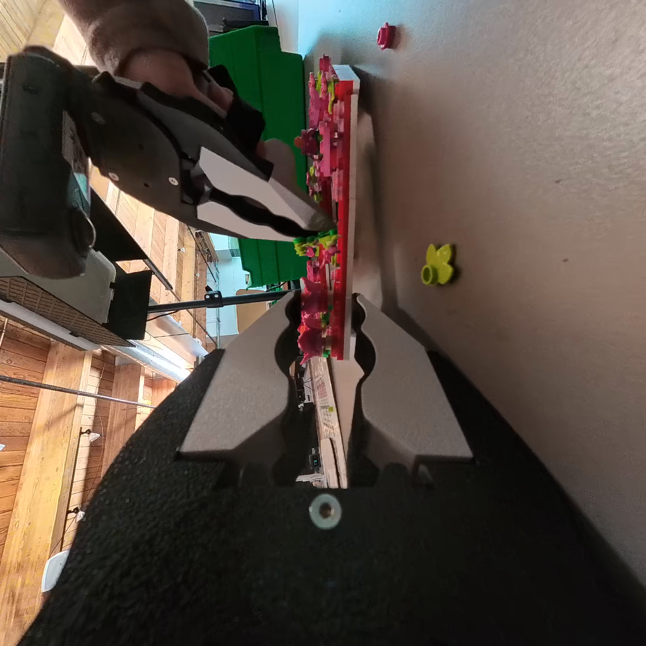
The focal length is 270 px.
Give the depth of point <399, 233> relative to the camera. In centimetres, please. Roughly is fine.

The scene depth at point <399, 233> is 12 cm.

Does the camera see point <143, 361> from a shorter distance than point <644, 5>?

no

need distance point <240, 127> to point <644, 5>
In centimetres, please. Roughly is fine.

The estimated distance from point <644, 5> to point <240, 127> is 18 cm.

Is point <19, 9> farther from the camera than point <240, 127>, or is it the other way around?

Of point <19, 9> and point <240, 127>, the more remote from the camera is point <19, 9>.

